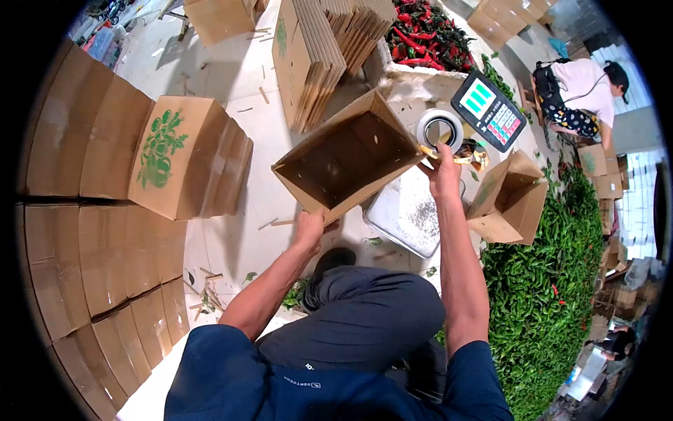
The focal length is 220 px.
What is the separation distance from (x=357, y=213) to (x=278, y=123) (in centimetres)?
45.0

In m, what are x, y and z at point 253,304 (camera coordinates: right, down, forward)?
(-0.164, 0.168, 0.344)

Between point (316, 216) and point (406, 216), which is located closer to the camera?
point (316, 216)

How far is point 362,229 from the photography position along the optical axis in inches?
30.65

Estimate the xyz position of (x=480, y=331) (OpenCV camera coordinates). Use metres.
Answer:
(0.233, 0.202, 0.268)

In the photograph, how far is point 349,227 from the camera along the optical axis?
76.7cm

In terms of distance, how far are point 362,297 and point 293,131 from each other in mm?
622

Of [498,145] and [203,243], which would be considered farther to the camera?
[203,243]

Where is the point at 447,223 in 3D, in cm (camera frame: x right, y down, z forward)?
(20.5, 2.2, 38.8)

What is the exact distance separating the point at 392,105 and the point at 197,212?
30.45 inches

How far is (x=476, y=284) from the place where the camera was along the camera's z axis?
12.33 inches

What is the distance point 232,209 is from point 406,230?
592mm

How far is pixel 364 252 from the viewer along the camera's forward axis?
767 millimetres

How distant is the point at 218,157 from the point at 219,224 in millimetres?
334

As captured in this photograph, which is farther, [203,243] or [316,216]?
[203,243]

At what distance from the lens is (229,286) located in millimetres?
726

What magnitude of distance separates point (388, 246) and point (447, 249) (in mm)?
417

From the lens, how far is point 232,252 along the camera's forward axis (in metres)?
0.73

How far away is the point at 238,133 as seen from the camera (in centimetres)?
56.4

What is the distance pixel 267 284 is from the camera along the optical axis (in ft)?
1.24

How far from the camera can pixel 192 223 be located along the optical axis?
71.0 cm
